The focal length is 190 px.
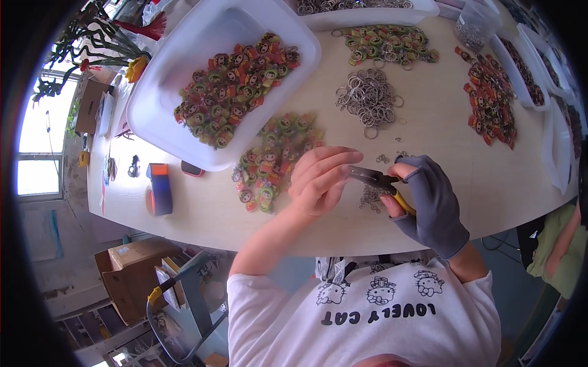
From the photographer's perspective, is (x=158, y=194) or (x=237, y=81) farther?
(x=158, y=194)

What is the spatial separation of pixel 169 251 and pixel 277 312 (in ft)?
3.921

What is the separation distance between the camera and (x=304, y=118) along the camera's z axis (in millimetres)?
331

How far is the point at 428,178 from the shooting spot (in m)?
0.166

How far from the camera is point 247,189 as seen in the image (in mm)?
364

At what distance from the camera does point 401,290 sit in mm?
213

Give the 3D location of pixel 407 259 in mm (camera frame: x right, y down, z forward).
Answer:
(220, 169, 347)

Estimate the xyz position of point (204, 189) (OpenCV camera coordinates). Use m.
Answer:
(-0.243, 0.016, 0.396)

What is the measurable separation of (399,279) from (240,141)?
1.253 feet

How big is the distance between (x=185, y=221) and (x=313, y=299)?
15.31 inches

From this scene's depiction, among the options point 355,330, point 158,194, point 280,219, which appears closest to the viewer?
point 355,330

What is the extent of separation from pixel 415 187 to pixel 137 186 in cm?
83.3

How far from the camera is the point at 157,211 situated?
1.332ft

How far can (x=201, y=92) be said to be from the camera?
295 millimetres

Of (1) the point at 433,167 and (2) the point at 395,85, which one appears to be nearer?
(1) the point at 433,167

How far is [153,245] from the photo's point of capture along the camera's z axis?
0.999m

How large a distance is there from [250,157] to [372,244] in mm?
284

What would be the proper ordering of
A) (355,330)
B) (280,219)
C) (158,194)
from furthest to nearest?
(158,194) > (280,219) > (355,330)

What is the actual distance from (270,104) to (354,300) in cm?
36.4

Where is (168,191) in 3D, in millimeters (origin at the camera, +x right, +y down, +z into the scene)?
(-393, 26, 425)

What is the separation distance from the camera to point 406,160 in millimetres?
186

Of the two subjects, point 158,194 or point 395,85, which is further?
point 158,194

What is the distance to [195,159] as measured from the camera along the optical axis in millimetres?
319
